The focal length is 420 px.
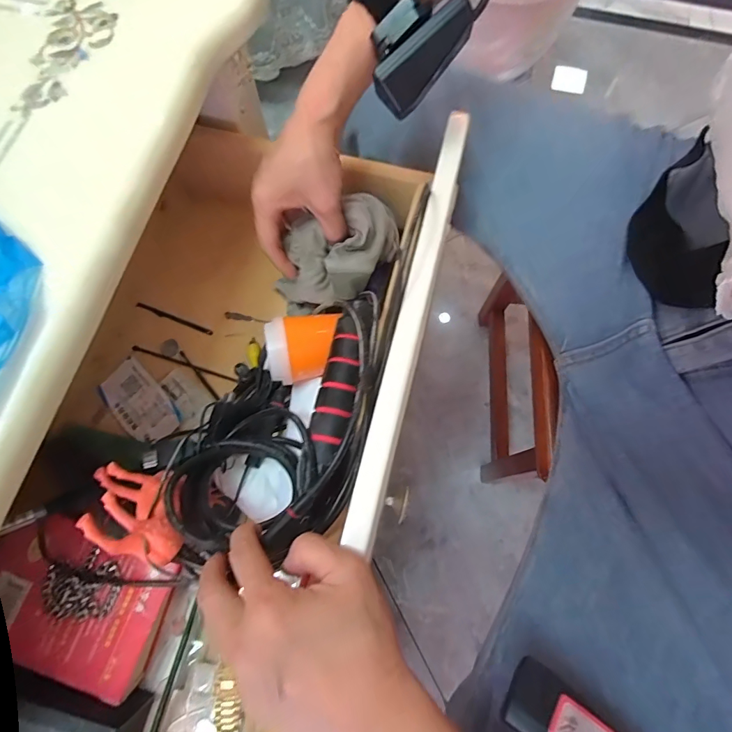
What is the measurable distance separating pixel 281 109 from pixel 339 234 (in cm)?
80.1

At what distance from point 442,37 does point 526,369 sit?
1.915ft

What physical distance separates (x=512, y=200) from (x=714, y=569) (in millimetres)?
303

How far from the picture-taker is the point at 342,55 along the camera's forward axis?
28.1 cm

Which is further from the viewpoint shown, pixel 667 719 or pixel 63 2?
pixel 63 2

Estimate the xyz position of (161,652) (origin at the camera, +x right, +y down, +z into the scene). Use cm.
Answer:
(-16.1, 22.5, 33.0)

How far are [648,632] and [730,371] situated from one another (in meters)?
0.150

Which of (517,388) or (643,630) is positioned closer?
(643,630)

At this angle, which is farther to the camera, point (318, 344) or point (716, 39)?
point (716, 39)

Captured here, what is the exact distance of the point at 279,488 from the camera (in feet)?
1.185

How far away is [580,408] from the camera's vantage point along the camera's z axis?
312 mm

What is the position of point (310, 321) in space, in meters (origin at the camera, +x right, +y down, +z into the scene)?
(-0.047, -0.038, 0.360)

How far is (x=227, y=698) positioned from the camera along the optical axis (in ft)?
1.085

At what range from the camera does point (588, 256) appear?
340mm

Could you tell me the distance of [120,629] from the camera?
0.996 ft

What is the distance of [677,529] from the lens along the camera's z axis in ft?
0.809

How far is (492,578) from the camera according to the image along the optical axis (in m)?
0.647

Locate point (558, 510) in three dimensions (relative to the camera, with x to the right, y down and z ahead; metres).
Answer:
(0.132, 0.099, 0.288)

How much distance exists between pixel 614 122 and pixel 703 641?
0.379 m

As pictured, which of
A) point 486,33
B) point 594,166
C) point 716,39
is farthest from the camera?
point 716,39

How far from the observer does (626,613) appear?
0.771 ft

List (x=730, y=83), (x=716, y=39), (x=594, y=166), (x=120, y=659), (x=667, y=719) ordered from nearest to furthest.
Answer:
(x=730, y=83)
(x=667, y=719)
(x=120, y=659)
(x=594, y=166)
(x=716, y=39)

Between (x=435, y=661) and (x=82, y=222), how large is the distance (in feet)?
2.213
